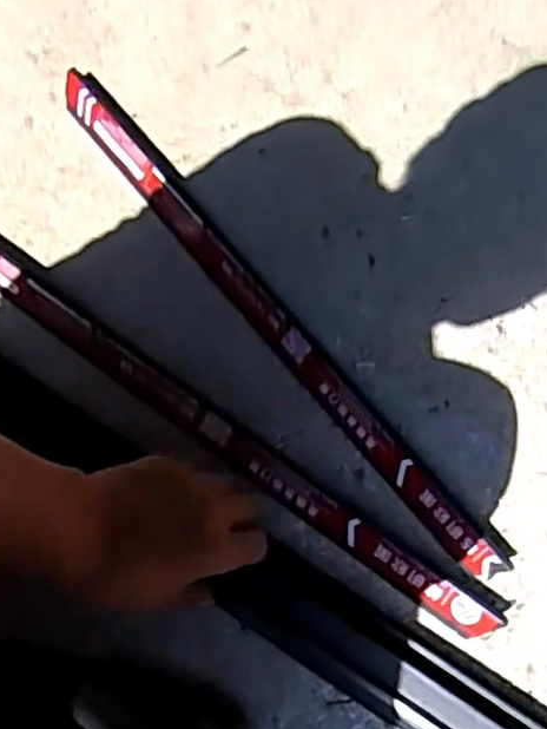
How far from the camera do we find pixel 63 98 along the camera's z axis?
794mm

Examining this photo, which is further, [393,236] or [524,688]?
[393,236]

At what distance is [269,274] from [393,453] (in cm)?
18.6

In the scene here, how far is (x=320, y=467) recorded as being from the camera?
649 mm

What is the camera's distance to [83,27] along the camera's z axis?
820 millimetres

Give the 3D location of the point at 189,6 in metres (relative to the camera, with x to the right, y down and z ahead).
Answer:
(-0.079, -0.341, 0.817)

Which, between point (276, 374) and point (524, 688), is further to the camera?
point (276, 374)

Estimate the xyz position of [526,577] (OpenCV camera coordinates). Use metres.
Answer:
(0.190, 0.160, 0.604)

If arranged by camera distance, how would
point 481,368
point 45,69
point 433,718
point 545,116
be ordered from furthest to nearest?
point 45,69 → point 545,116 → point 481,368 → point 433,718

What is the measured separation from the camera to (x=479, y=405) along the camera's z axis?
2.140 ft

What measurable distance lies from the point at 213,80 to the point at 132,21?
103 mm

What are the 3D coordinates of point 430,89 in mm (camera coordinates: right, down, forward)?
(143, -250, 751)

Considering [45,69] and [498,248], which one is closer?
[498,248]

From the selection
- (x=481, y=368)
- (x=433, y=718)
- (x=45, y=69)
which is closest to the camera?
(x=433, y=718)

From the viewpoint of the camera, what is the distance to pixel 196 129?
2.509 ft

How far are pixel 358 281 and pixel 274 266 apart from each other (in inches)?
2.86

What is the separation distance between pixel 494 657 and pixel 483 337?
25.1 cm

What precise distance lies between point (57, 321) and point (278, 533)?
0.824 feet

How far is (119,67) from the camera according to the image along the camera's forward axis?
0.799 m

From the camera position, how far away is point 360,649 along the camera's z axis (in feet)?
1.911

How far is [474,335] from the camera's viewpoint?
2.207ft

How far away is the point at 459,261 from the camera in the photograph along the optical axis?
2.278ft

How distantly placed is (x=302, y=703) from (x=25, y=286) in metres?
0.402
